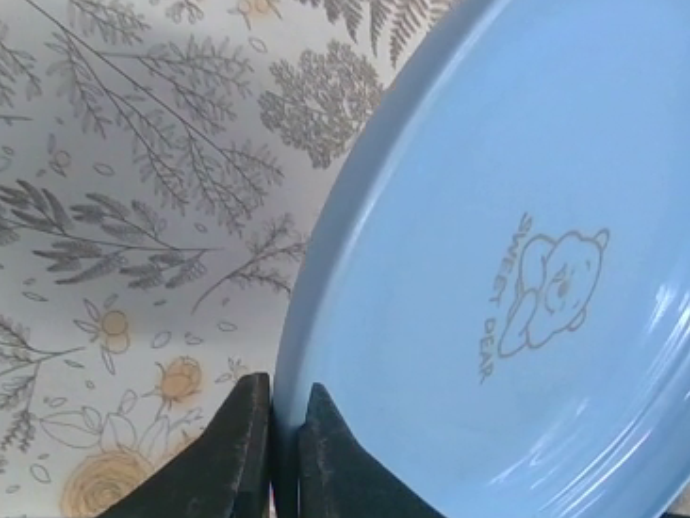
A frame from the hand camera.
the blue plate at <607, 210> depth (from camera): 193mm
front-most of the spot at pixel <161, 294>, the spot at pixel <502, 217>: the spot at pixel <502, 217>
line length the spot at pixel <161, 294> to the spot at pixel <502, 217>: 177mm
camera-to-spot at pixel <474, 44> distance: 109mm
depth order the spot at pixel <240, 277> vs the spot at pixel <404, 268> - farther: the spot at pixel <240, 277>
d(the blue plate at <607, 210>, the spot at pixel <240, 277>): 174mm
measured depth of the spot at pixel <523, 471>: 222mm
